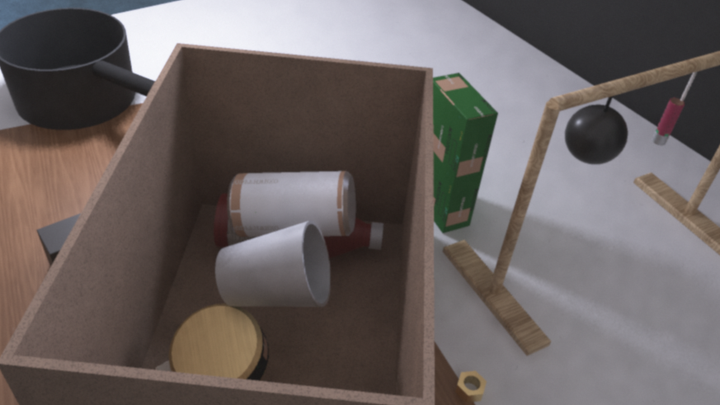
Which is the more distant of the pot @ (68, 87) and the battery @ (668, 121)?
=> the pot
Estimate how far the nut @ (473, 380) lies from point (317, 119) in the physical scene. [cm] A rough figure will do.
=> 31 cm
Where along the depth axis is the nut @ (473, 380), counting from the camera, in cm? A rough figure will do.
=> 65 cm
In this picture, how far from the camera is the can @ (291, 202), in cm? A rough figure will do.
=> 65 cm
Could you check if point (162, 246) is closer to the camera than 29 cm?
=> no
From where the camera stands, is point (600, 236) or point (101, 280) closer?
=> point (101, 280)
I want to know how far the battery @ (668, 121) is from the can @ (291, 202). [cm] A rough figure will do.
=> 39 cm
